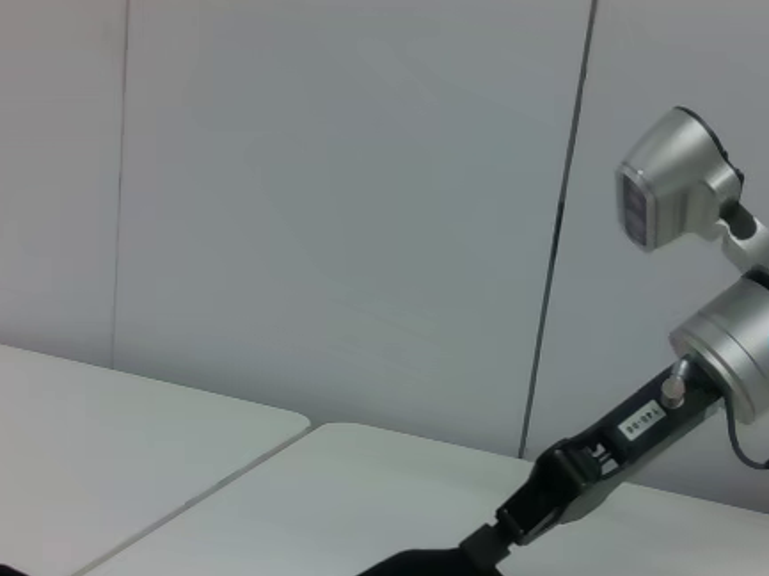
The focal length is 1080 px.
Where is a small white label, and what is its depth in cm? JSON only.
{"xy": [642, 422], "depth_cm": 53.7}
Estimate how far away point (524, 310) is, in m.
0.846
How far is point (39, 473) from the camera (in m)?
0.712
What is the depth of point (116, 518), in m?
0.660
